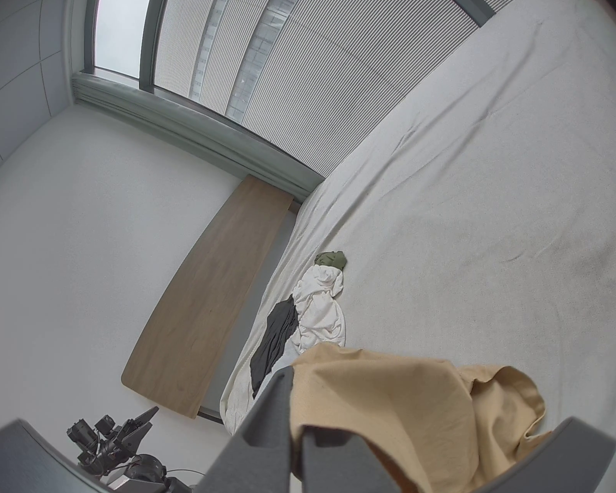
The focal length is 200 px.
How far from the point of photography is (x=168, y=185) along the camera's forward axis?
45.04 inches

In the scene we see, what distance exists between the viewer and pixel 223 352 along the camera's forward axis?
831 millimetres

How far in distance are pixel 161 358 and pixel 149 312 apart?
240mm

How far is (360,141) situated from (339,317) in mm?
1144

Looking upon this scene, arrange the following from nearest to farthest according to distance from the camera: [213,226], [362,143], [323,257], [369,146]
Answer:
[323,257] < [369,146] < [362,143] < [213,226]

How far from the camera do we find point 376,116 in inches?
40.58

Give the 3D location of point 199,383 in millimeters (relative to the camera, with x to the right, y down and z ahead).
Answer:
(-493, 622, 710)

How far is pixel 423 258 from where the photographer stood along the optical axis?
0.304m

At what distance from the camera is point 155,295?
83.5cm

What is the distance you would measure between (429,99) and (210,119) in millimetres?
1247

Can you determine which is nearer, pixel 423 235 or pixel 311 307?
pixel 423 235

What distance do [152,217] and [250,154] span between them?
0.739 meters

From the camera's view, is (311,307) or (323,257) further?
(323,257)

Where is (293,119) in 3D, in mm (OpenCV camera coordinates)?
(-80, -820, 1183)

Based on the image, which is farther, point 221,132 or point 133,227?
point 221,132

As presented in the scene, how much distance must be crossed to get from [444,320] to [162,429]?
4.032ft

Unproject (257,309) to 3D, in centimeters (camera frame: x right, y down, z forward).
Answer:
(-28.0, 34.8, 105.0)

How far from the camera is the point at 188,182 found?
1238mm

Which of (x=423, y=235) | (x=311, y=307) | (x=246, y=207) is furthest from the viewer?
(x=246, y=207)

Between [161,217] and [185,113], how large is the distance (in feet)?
2.413

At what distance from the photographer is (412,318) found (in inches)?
10.43

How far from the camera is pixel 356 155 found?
0.979m

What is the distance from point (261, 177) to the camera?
1.412m
